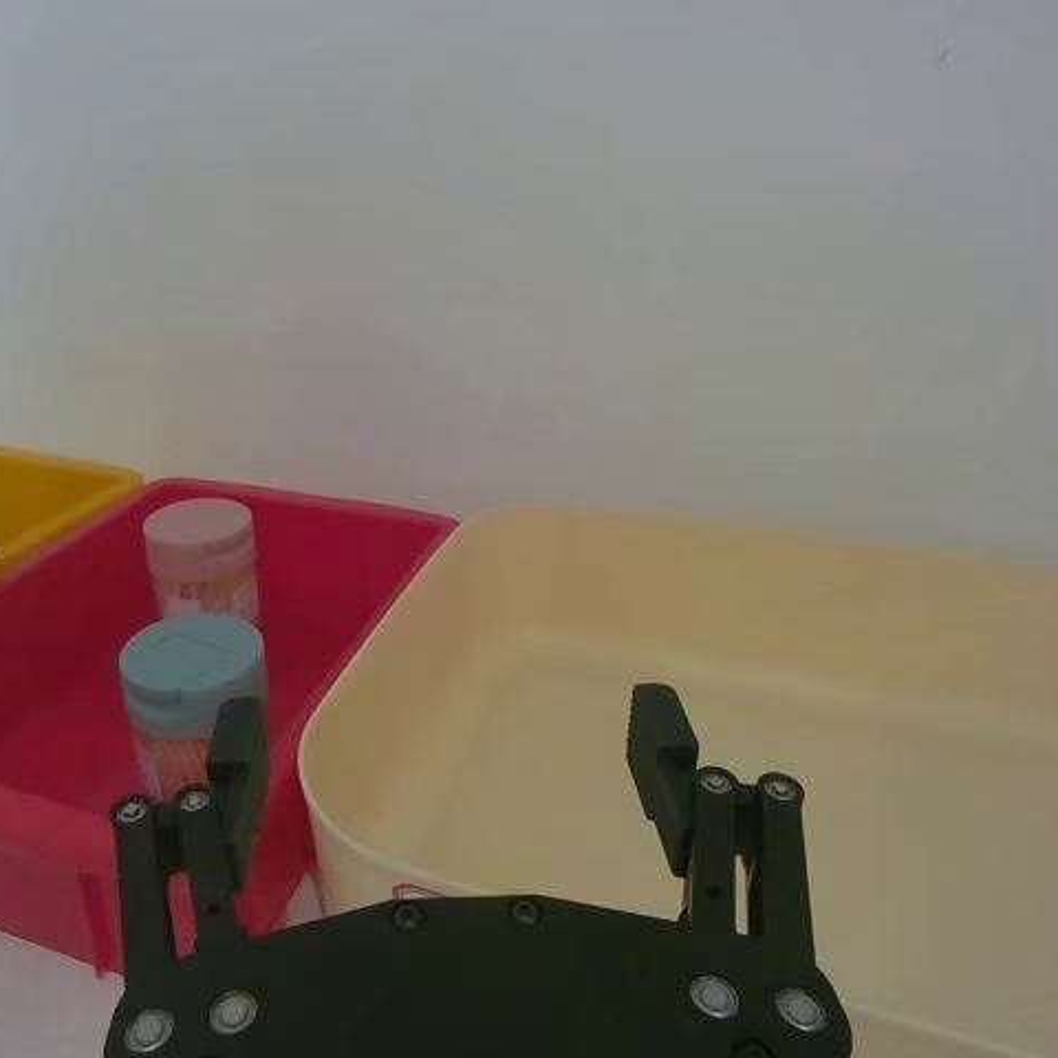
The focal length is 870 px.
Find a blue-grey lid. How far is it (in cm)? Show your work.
Position in the image: (192, 662)
Endpoints: (124, 686), (264, 666)
Apparent span = √((264 − 124)² + (686 − 666)²) = 141 px
Physical span ≈ 4.6 cm
Depth = focal length × physical span ÷ apparent span = 870 × 4.6 ÷ 141 = 28.4 cm
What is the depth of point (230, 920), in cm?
12.4
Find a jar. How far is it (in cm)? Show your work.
Position in the image: (201, 552)
Endpoints: (148, 559), (254, 559)
Apparent span = 254 − 148 = 106 px
Physical span ≈ 4.7 cm
Depth = focal length × physical span ÷ apparent span = 870 × 4.7 ÷ 106 = 38.6 cm
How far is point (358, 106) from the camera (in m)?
0.460
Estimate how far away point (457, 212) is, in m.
0.467
